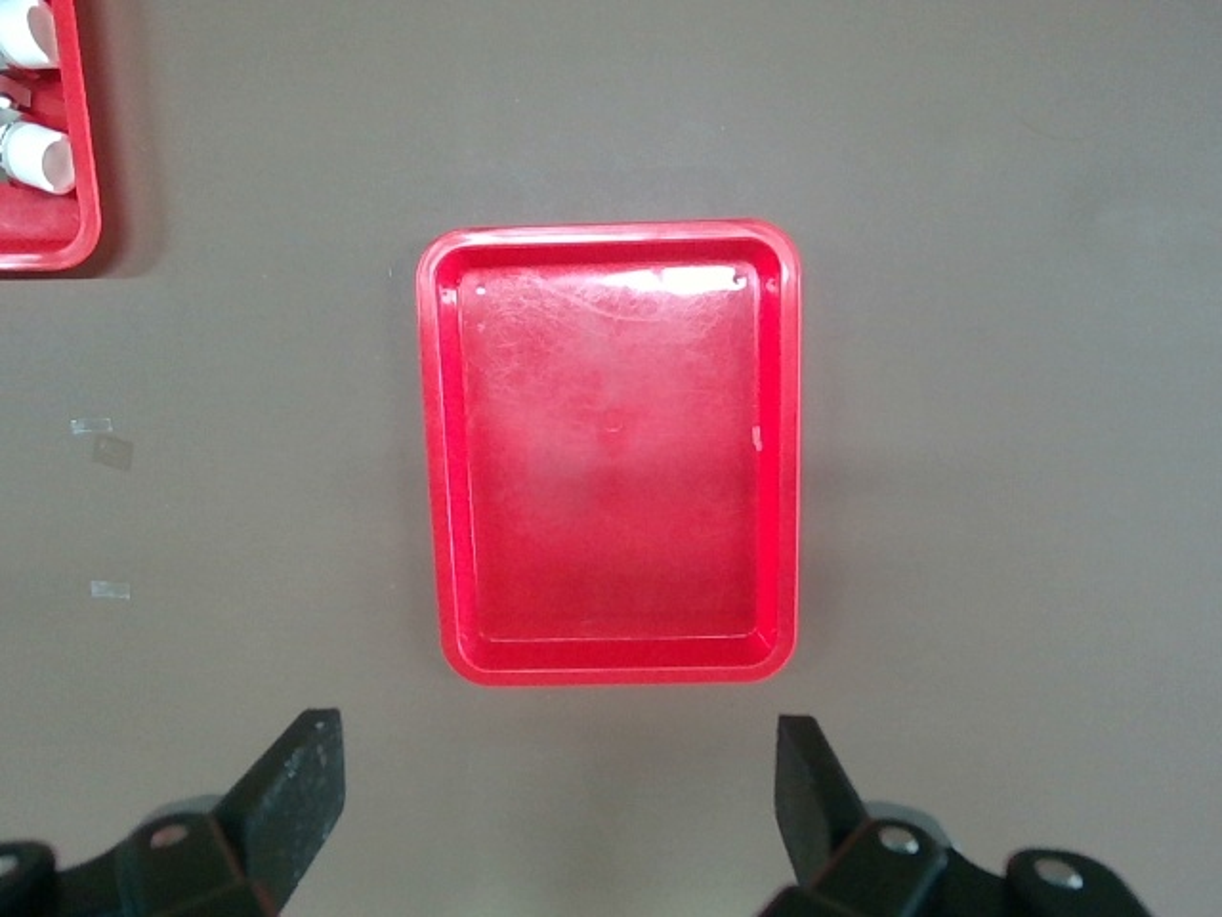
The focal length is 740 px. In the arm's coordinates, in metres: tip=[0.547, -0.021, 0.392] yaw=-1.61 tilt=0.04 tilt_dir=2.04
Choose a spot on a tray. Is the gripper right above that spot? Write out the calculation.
Tray: pixel (611, 459)
Spot straight below the gripper: (614, 468)
Gap right in the picture ≈ -0.002 m
Gap up in the picture ≈ 0.008 m
Picture right, in the arm's axes = (cos(yaw), sin(yaw)) = (cos(-1.61), sin(-1.61)) = (-0.039, -0.999)
Picture up, in the arm's axes = (-sin(yaw), cos(yaw)) = (0.999, -0.039)
Move = gap right * picture right + gap up * picture up = -0.002 * (-0.039, -0.999) + 0.008 * (0.999, -0.039) = (0.008, 0.002) m
Goal = tip + move = (0.547, -0.021) + (0.008, 0.002) = (0.555, -0.019) m
Length of the move = sqrt(0.008^2 + 0.002^2) = 0.008 m
Lined up (within 0.02 m)? 0.008 < 0.02, so yes
